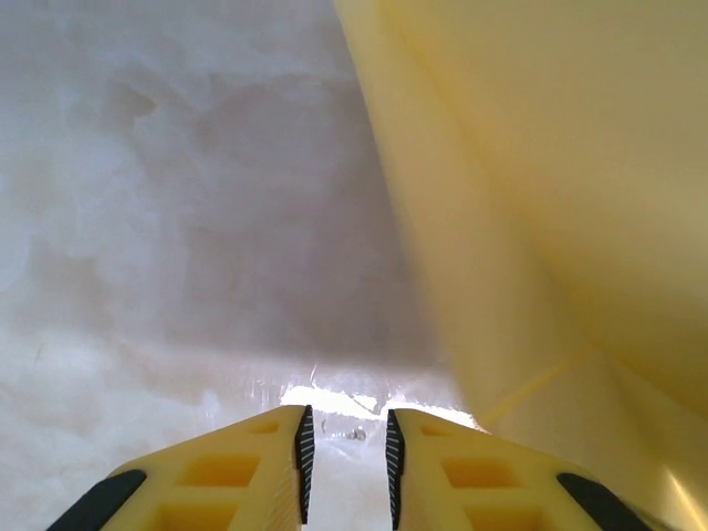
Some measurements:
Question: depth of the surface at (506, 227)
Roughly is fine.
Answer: Roughly 4in

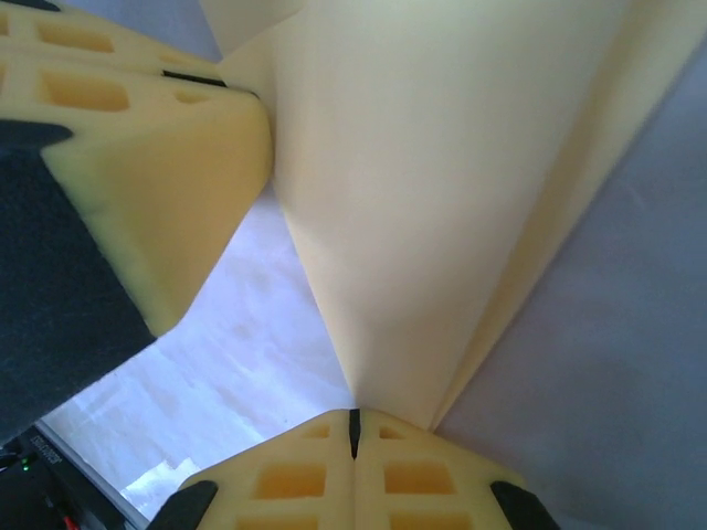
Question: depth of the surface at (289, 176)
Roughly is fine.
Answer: Roughly 3in

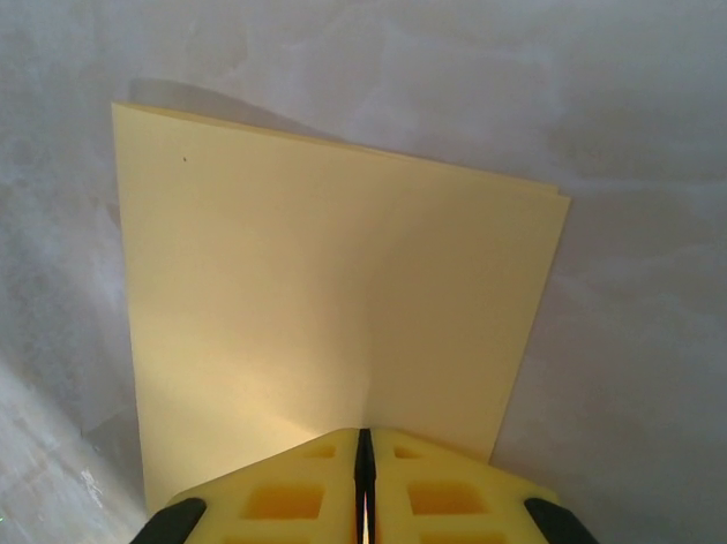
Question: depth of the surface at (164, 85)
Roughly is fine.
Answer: Roughly 4in

